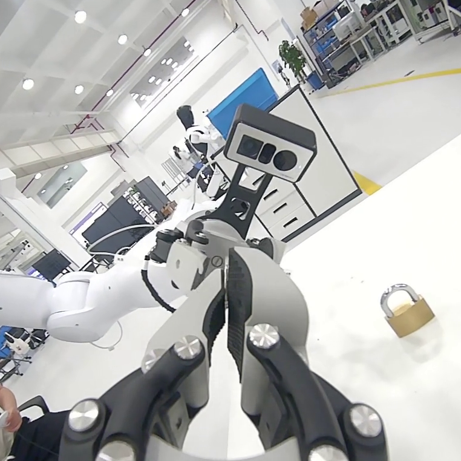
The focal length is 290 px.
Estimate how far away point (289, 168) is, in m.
0.222
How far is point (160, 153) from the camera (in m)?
6.126
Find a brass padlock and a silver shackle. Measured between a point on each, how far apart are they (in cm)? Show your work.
Brass padlock: pixel (409, 316), depth ~ 30.2 cm
Silver shackle: pixel (395, 288), depth ~ 29.8 cm
Difference across the image ~ 3.6 cm
Depth difference = 30.2 - 29.8 = 0.4 cm
Straight-line distance = sqrt(difference across the image**2 + depth difference**2) = sqrt(3.6**2 + 0.4**2) = 3.6 cm
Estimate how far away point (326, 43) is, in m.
5.204
